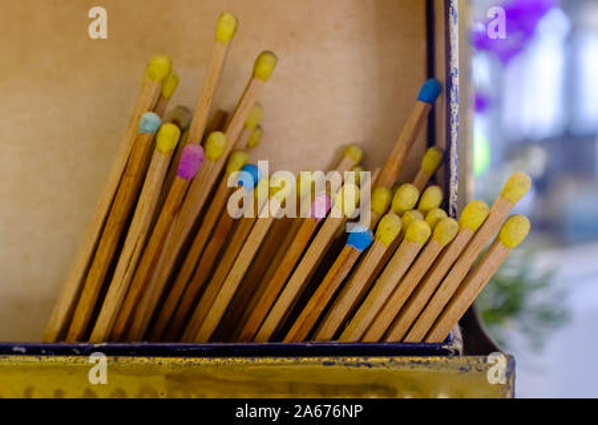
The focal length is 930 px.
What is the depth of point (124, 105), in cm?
17.0
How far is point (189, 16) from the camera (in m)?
0.167
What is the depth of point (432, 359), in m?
0.141
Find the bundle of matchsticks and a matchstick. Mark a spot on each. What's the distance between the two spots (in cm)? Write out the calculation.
Bundle of matchsticks: at (271, 255), depth: about 16.0 cm
Matchstick: at (105, 202), depth: about 15.3 cm
Offset in the image plane: about 2.8 cm
Depth offset = 16.0 - 15.3 = 0.7 cm
Straight-line distance = sqrt(offset in the image plane^2 + depth offset^2) = sqrt(2.8^2 + 0.7^2) = 2.9 cm
